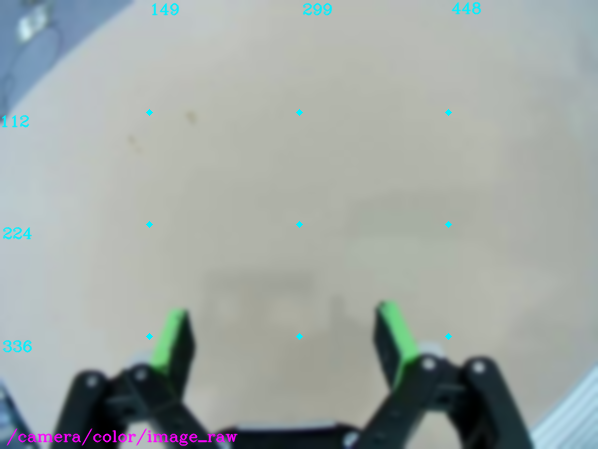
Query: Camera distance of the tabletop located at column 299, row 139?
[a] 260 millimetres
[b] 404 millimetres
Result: a
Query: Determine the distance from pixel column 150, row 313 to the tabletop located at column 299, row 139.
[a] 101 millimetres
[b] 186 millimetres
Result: b
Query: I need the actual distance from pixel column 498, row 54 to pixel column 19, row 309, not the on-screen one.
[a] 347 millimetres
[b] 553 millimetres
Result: b
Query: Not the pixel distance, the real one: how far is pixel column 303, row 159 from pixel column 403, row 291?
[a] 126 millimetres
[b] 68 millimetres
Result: a
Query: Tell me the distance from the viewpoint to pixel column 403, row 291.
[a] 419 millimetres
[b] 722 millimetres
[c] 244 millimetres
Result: c
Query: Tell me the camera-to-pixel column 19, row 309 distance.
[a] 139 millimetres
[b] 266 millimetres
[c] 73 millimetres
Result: b
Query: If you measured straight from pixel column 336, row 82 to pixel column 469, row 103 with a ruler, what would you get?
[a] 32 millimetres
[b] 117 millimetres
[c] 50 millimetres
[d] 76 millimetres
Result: b
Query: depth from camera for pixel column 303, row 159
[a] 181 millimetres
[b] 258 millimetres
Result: b
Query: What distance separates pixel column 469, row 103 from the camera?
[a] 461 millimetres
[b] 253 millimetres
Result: b
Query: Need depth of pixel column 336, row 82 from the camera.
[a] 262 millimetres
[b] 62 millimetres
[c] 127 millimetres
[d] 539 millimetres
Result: a
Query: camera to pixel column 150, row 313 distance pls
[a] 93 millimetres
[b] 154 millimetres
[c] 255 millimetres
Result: c
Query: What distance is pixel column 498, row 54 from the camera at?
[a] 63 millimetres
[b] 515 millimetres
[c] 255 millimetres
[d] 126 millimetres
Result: c
